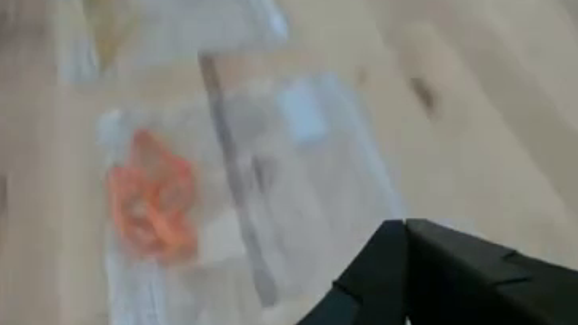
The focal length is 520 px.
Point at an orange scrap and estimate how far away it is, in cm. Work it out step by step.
Position in the image: (150, 182)
Endpoints: (110, 196), (195, 193)
Apparent size = √((195 - 110)² + (196 - 193)²) = 85 px
Real size ≈ 4.5 cm
Depth = focal length × real size / apparent size = 520 × 4.5 / 85 = 27.5 cm
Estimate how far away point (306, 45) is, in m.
0.366
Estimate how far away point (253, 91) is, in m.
0.335
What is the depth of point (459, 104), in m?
0.336
